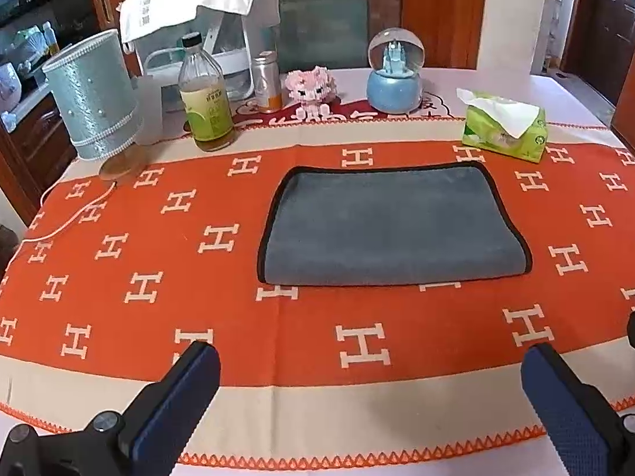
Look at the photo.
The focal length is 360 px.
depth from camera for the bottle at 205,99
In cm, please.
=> About 47.9 cm.
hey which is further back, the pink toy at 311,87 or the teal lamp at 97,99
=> The pink toy.
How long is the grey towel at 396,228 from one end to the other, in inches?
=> About 11.7 in.
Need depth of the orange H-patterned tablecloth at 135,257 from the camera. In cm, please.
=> About 40.5 cm.
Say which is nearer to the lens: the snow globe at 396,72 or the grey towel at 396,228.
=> The grey towel.
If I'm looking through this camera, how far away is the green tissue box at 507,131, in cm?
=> About 47.5 cm.
